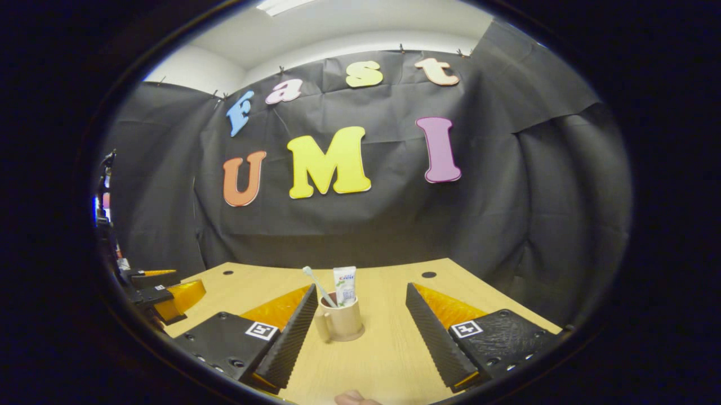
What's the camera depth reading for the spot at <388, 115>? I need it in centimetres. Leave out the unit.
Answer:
70.5
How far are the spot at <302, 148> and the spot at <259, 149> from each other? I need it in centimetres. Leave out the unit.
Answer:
27.9
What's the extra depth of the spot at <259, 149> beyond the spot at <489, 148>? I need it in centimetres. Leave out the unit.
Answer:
19.2
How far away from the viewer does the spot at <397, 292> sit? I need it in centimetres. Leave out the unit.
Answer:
49.0
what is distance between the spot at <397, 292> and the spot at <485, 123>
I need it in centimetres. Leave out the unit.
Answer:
88.6
